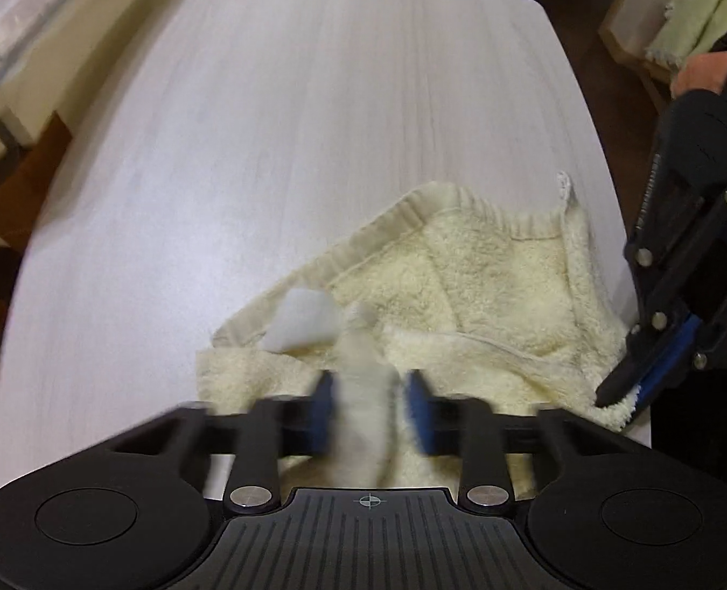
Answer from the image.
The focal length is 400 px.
[request] Is it the white table @ (287,116) or the cream terry towel @ (487,272) that's closer to the camera? Answer in a sentence.
[reply] The cream terry towel is closer.
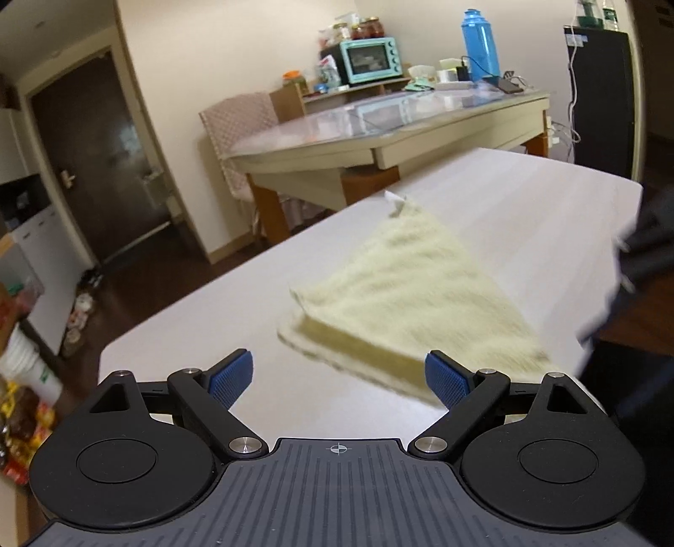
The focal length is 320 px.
[request] Is it the desk @ (526,202) or point (180,267) that's closer to the camera? Answer in a sentence.
[reply] The desk @ (526,202) is closer.
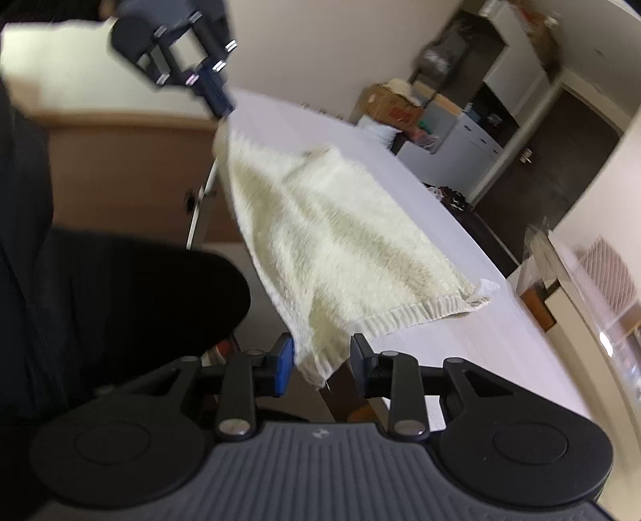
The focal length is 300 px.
[request] Is it the cardboard box @ (390,106) or point (431,106) that's closer to the camera? Answer in a sentence.
[reply] The cardboard box @ (390,106) is closer.
